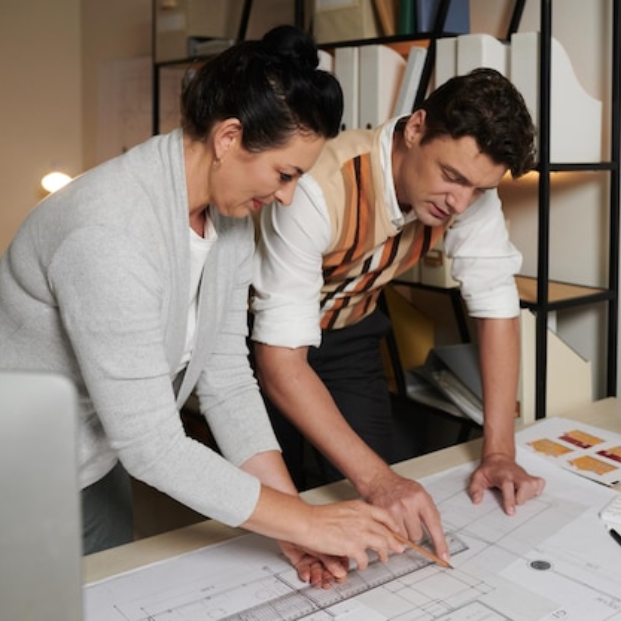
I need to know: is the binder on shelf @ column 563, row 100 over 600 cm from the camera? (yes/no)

no

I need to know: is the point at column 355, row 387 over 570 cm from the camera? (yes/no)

no

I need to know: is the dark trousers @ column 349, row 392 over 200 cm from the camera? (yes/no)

yes

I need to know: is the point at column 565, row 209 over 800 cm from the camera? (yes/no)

no

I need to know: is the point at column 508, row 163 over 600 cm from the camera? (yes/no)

no

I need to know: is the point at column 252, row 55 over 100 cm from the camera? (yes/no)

yes

